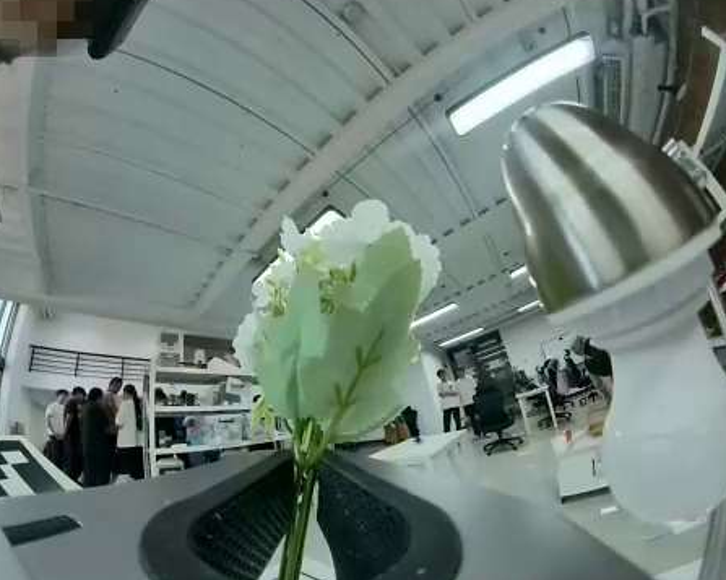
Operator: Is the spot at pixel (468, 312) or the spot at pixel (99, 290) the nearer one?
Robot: the spot at pixel (99, 290)
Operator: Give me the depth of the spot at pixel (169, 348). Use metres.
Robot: about 2.15 m
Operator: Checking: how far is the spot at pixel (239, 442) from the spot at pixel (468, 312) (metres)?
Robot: about 4.79 m
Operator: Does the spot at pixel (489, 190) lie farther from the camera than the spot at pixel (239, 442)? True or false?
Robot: true
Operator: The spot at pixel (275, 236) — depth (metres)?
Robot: about 2.30 m
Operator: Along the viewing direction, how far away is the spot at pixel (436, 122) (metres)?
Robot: about 1.77 m
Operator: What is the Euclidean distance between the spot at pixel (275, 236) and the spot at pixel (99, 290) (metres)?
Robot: about 2.26 m
